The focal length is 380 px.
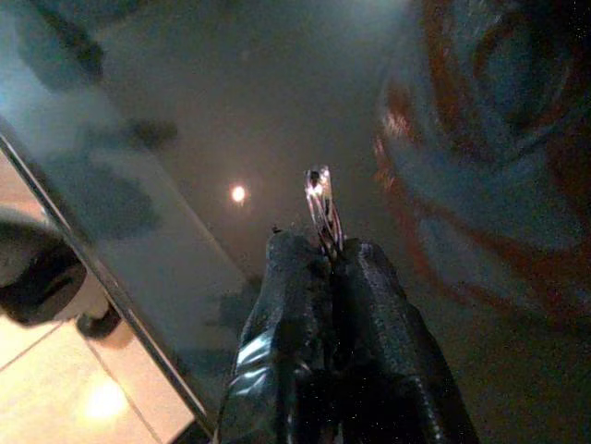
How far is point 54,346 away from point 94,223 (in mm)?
745

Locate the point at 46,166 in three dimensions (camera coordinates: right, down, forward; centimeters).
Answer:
(-10.7, -2.2, 16.0)

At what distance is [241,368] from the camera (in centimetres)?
6.0

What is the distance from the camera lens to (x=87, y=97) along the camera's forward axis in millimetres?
190

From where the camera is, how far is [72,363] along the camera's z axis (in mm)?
734

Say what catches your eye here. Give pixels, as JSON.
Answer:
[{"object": "keys", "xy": [318, 199]}]

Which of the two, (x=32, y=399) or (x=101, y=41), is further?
(x=32, y=399)

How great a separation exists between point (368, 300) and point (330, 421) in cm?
2.2

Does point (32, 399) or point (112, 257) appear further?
point (32, 399)

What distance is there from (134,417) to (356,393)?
81.5 centimetres

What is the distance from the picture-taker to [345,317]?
70 mm

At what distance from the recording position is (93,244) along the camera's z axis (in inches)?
5.99

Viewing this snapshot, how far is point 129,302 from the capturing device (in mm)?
146

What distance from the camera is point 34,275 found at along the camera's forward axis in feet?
1.085

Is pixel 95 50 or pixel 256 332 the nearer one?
pixel 256 332

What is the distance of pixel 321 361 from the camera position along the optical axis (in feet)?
0.199

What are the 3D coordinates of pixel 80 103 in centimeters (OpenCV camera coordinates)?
(-10.8, -5.7, 18.6)

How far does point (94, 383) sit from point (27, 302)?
0.501 meters
